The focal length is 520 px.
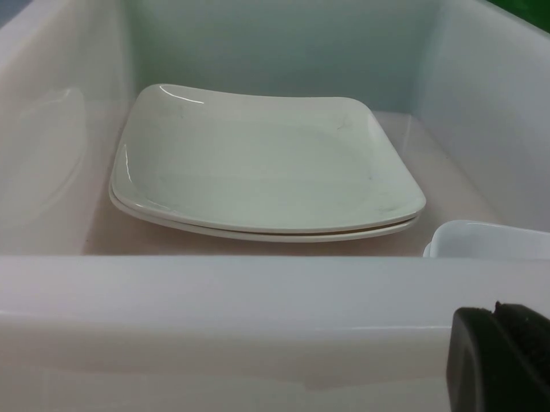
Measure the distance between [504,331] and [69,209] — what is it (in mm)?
294

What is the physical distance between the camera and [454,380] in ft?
0.370

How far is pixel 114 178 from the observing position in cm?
36.6

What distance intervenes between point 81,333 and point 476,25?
49.0cm

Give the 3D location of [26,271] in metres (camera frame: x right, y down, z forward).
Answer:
(-0.066, 0.017, 0.141)

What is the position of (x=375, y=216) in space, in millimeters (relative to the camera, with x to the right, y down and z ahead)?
(74, 8, 376)

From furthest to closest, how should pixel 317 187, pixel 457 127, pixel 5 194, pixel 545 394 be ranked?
pixel 457 127, pixel 317 187, pixel 5 194, pixel 545 394

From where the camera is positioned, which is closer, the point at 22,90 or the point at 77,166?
the point at 22,90

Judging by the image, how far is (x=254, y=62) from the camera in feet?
1.934

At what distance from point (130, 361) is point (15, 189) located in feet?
0.531

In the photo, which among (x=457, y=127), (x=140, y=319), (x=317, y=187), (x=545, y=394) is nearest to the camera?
(x=545, y=394)

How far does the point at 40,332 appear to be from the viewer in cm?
13.1

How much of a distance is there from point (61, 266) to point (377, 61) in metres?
0.518

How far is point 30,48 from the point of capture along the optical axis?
28.7 centimetres

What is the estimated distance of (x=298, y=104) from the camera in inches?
21.30

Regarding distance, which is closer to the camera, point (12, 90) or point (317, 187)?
point (12, 90)

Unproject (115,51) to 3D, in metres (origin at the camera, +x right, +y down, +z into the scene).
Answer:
(-0.146, -0.142, 0.486)

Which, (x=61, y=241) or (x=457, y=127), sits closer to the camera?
(x=61, y=241)

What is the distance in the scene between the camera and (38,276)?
140 mm

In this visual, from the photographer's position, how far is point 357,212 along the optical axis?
1.276 ft

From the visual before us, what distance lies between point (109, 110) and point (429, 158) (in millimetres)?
311

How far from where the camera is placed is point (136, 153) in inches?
16.22

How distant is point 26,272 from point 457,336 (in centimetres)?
11.0
